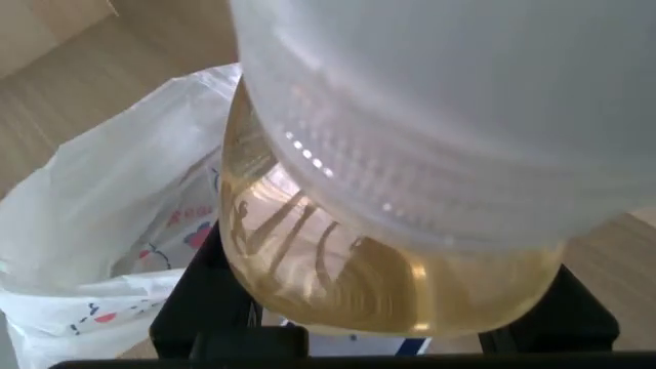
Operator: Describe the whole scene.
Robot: A clear, rounded container with a frosted white lid fills much of the view, held close to the camera above black gripper parts. To its left, a crumpled white plastic bag with small colourful prints sits open. A brown wood-look surface lies behind them.
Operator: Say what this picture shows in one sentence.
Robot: It shows a close-up of a translucent, yellowish container with a whitish lid at a black gripper, next to an open white plastic bag on a wood-look surface.
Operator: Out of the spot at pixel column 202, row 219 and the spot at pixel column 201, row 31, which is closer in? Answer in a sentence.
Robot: Of the spot at pixel column 202, row 219 and the spot at pixel column 201, row 31, the shallower in depth is the spot at pixel column 202, row 219.
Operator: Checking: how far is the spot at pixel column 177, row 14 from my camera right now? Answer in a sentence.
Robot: Measured from the camera, the spot at pixel column 177, row 14 is 55.4 centimetres away.
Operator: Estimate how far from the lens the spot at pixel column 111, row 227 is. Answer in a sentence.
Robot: As far as I can tell, the spot at pixel column 111, row 227 is 33.9 centimetres from the camera.
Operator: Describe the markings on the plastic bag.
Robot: The white bag has small printed designs in red, pink and dark blue.
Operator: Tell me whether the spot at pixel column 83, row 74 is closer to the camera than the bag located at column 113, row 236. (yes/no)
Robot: no
